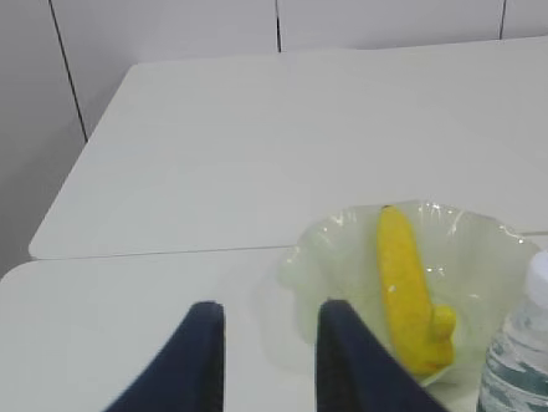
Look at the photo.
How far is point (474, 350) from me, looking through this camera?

492 mm

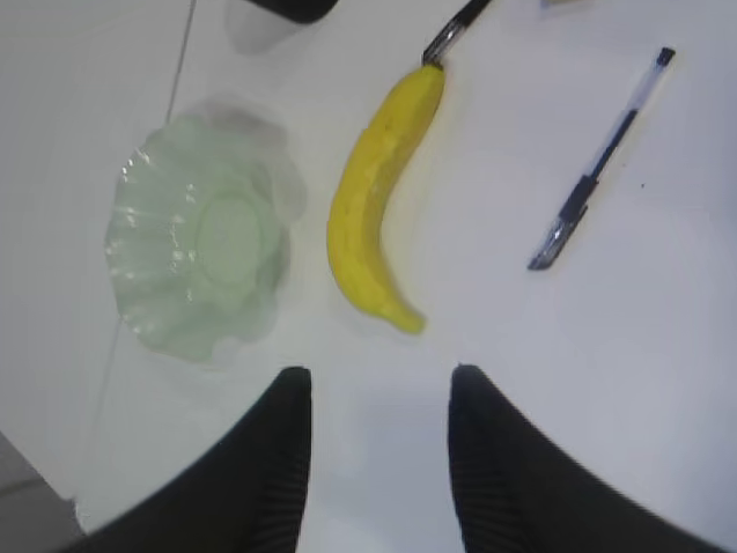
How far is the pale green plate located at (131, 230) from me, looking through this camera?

565 mm

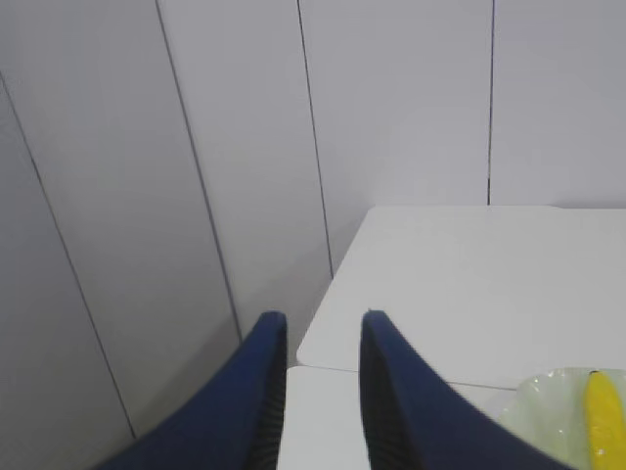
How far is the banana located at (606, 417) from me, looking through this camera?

490 mm

